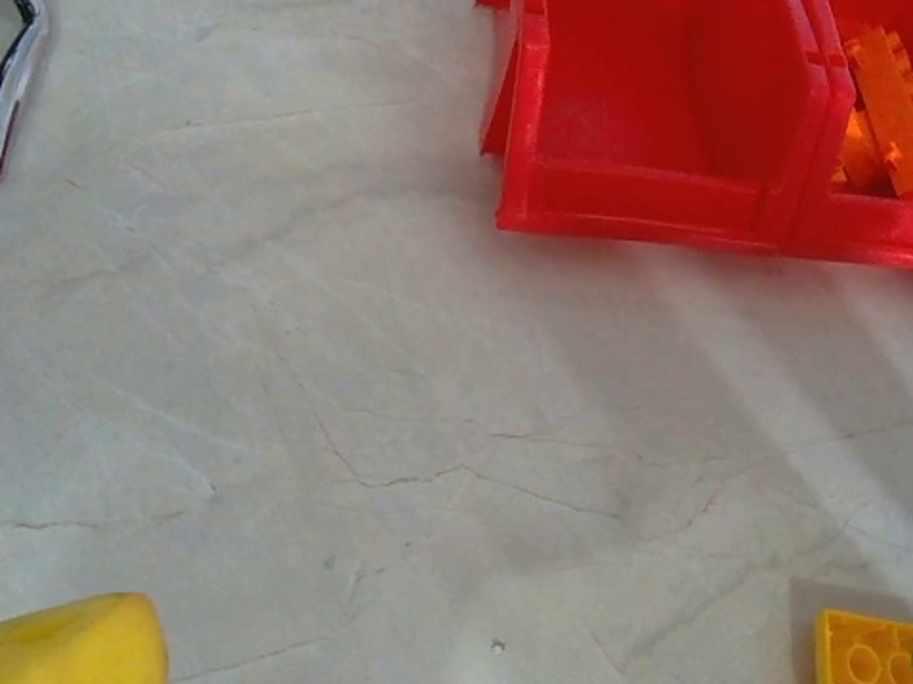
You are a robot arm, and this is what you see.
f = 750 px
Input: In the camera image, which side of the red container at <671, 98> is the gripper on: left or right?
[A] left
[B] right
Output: A
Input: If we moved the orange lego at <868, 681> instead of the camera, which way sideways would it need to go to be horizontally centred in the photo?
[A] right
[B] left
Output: B
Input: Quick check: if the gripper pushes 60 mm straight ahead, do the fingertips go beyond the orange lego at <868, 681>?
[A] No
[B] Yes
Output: A
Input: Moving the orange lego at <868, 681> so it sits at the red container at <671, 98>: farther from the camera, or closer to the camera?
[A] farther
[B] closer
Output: A
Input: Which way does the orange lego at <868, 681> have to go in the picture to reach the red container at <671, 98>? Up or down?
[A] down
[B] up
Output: B
